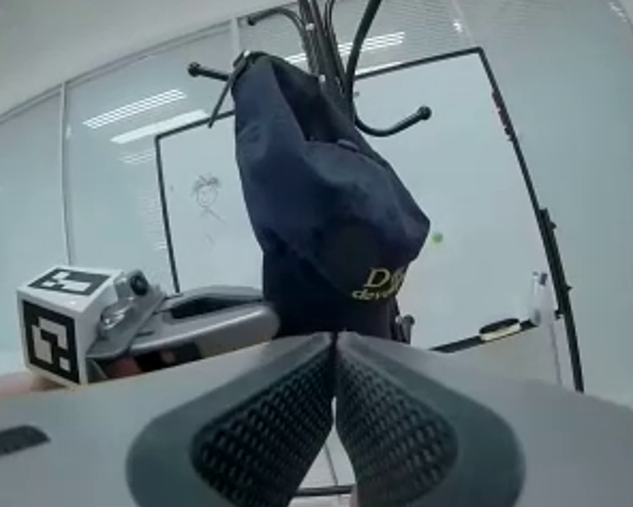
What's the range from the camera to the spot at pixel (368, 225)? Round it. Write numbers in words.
Eighteen centimetres.

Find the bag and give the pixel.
(328, 189)

